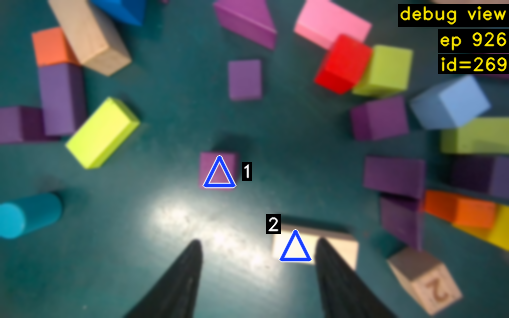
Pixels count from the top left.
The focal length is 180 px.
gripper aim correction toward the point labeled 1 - 3 centimeters left, then 1 centimeter up
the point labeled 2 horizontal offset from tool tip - 4 centimeters right
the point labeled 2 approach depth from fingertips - 5 centimeters
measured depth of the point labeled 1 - 15 centimeters
